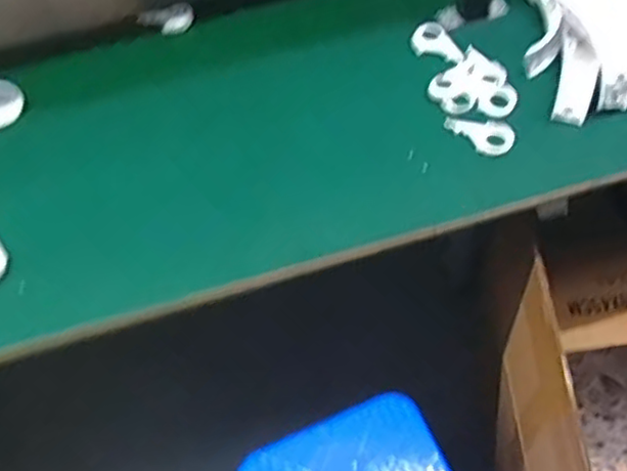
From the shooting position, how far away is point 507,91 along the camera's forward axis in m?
0.986

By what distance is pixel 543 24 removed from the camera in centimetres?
103.2

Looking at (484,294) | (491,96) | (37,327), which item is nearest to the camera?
(37,327)

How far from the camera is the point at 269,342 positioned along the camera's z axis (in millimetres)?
1587

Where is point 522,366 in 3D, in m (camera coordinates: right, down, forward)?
(0.311, 0.193, 0.997)

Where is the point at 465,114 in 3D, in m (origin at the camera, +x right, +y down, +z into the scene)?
(0.214, -0.165, 0.981)

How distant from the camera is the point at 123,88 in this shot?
3.736ft

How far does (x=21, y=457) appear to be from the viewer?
4.908ft

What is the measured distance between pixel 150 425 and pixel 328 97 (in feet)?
2.968

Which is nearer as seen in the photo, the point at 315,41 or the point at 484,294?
the point at 315,41

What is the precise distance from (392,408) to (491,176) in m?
0.384

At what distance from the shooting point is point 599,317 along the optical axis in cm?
109.6

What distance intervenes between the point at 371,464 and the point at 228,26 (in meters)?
0.748

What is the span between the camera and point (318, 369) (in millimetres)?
1597

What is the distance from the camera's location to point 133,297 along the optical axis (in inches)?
35.17

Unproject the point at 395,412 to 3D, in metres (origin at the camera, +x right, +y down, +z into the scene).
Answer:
(0.128, 0.274, 1.047)

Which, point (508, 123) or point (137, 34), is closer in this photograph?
point (508, 123)

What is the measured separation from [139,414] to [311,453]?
652 millimetres

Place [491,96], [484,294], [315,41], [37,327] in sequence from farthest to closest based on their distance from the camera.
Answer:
[484,294]
[315,41]
[491,96]
[37,327]

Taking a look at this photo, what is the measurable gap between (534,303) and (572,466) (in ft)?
0.793

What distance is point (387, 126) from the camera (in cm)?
98.2

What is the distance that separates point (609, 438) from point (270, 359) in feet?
2.495

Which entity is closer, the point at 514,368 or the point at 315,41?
the point at 514,368
